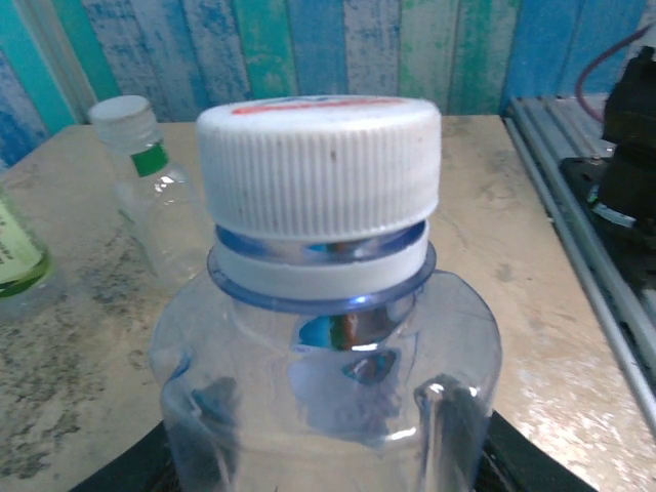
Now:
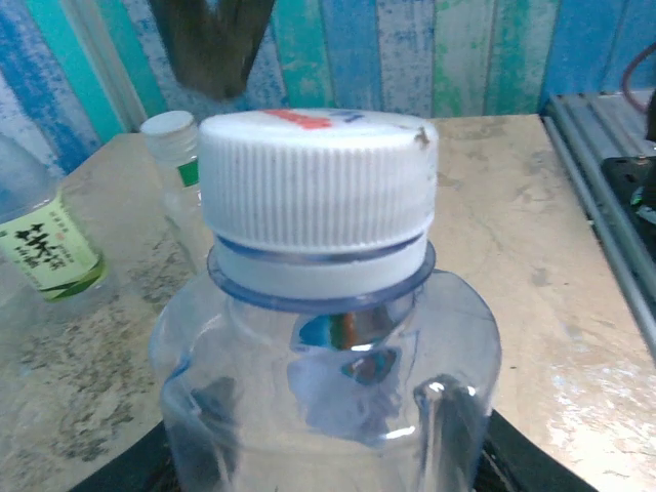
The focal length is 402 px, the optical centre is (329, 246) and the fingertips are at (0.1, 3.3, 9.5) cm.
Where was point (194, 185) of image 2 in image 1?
[151, 174]
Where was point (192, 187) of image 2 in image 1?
[148, 177]
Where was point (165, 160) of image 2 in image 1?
[117, 148]
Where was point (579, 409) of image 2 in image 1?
[544, 402]
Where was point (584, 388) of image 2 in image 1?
[548, 381]
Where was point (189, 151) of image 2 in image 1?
[144, 138]
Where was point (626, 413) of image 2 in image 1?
[588, 404]
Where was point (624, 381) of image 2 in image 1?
[586, 373]
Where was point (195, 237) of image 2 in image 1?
[152, 232]
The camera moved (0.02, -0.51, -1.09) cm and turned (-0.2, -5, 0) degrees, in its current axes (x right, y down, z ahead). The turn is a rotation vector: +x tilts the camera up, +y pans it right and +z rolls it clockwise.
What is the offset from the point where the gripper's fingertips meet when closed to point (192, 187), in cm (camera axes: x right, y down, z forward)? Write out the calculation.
In image 1: (148, 177)
Lens distortion: small
With the camera's turn undone = (148, 177) rotated by (0.2, 5, 0) degrees = (189, 178)
Disparity in y = 178 − 187 = -9 px, too small to triangulate
Depth by eye ≈ 31.4 cm
Right of the camera = (x − centre x) × depth ÷ focal length = (192 − 329) × 31.4 ÷ 402 = -10.7 cm
Down from the camera = (y − centre y) × depth ÷ focal length = (187 − 246) × 31.4 ÷ 402 = -4.6 cm
From the fingertips = (right, down, depth) − fingertips = (-10.7, -4.6, 31.4) − (0.1, 3.3, 9.5) = (-10.8, -7.9, 21.9) cm
Is that point where the fingertips would close? no
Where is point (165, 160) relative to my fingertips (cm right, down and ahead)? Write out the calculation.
In image 1: (117, 148)
Lens distortion: small
With the camera's turn undone = (117, 148) rotated by (0.2, 5, 0) degrees = (160, 151)
Disparity in y = 151 − 160 = -9 px, too small to triangulate
Depth by eye ≈ 29.7 cm
Right of the camera = (x − centre x) × depth ÷ focal length = (165 − 329) × 29.7 ÷ 402 = -12.1 cm
Down from the camera = (y − centre y) × depth ÷ focal length = (160 − 246) × 29.7 ÷ 402 = -6.4 cm
From the fingertips = (right, down, depth) − fingertips = (-12.1, -6.4, 29.7) − (0.1, 3.3, 9.5) = (-12.2, -9.7, 20.2) cm
Is that point where the fingertips would close? no
